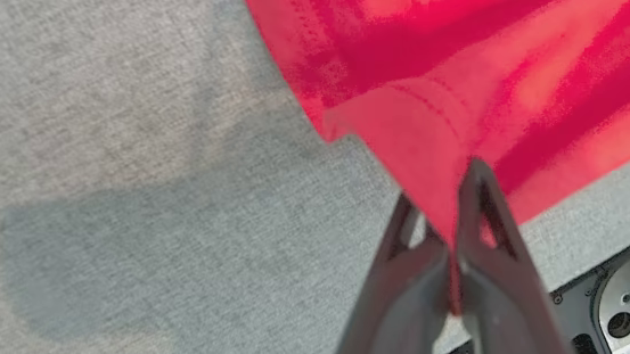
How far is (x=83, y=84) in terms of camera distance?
168mm

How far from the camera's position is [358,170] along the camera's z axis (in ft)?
0.619

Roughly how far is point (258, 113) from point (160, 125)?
2.7 cm

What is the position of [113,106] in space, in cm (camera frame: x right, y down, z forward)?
(-5.3, -2.0, 17.1)

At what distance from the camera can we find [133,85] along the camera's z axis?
0.169 meters

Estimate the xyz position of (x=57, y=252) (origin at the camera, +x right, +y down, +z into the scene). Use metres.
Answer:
(-0.071, 0.021, 0.184)

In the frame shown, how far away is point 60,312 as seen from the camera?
0.628 ft

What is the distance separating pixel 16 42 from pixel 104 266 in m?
0.068

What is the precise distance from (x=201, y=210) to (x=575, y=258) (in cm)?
14.2

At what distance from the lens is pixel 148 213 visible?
0.603 ft

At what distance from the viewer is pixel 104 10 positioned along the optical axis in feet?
0.529

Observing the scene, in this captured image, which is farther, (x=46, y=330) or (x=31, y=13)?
(x=46, y=330)

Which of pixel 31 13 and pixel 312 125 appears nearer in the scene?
pixel 31 13

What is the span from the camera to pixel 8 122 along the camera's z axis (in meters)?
0.169

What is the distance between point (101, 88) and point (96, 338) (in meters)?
0.079

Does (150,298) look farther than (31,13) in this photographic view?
Yes

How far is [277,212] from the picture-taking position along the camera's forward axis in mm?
190
